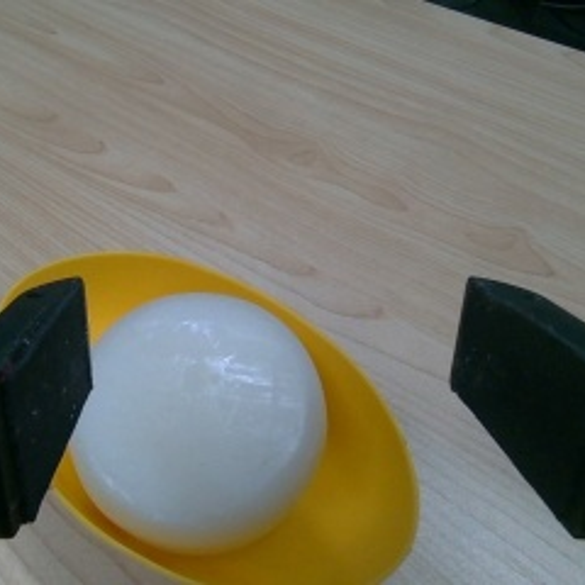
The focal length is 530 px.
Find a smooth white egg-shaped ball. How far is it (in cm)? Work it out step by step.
Position in the image: (198, 439)
Endpoints: (172, 549), (231, 298)
Apparent size = sqrt((231 - 172)**2 + (549 - 298)**2) = 258 px
Real size ~ 6.4 cm
Distance = focal length * real size / apparent size = 530 * 6.4 / 258 = 13.1 cm
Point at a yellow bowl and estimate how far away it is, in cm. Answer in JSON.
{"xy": [342, 539], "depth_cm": 12.8}
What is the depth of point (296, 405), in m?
0.128
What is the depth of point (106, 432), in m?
0.125
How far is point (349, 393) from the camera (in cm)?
14.2
